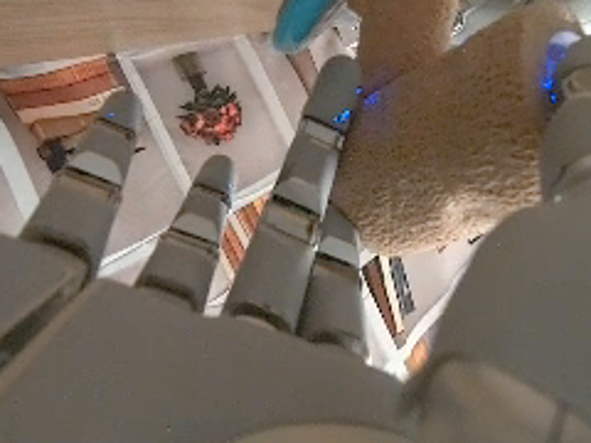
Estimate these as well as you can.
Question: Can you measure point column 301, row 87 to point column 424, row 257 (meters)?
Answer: Somewhere around 0.321 meters.

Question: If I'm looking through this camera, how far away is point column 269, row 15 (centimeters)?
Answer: Estimated at 72.1 centimeters.

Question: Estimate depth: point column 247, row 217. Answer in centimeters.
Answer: Roughly 68.0 centimeters from the viewpoint.

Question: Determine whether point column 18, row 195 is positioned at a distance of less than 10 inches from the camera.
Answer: no

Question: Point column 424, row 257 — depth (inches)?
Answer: Estimated at 34.8 inches.

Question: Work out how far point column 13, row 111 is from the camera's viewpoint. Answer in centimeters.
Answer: Roughly 52.5 centimeters from the viewpoint.

